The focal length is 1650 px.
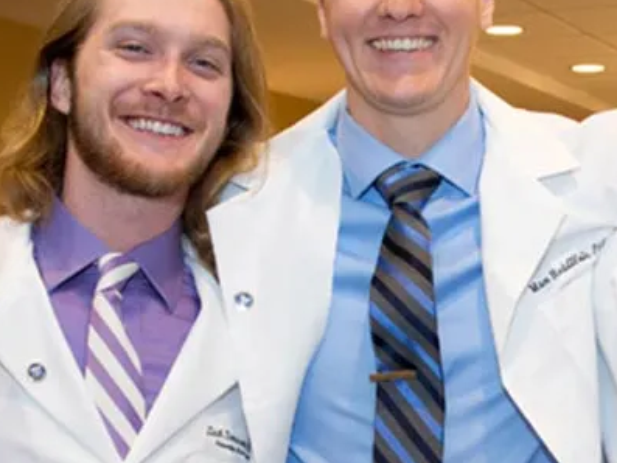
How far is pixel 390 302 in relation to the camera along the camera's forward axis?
8.28 feet

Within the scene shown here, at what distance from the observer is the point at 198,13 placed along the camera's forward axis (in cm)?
262

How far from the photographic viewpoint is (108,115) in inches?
100

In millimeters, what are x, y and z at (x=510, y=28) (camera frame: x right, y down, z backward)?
(1201, -1207, -9828)

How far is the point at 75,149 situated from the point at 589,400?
2.88 feet

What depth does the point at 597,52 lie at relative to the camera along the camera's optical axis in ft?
35.0

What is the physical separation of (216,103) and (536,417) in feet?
2.28

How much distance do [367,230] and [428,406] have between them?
1.10 feet

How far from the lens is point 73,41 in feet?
8.80

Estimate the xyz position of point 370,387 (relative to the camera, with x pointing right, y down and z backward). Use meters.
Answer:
(0.09, 0.24, -2.52)

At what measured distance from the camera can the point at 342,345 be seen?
255 cm

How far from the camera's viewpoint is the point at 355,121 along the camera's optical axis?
2.75 m

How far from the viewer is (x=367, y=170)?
2684 mm

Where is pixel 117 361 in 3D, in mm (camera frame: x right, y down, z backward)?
(-270, 186, -2411)

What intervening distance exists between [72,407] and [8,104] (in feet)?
23.5

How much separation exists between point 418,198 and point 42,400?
67cm

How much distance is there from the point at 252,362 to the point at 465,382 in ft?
1.09

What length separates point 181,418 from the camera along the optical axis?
235 centimetres
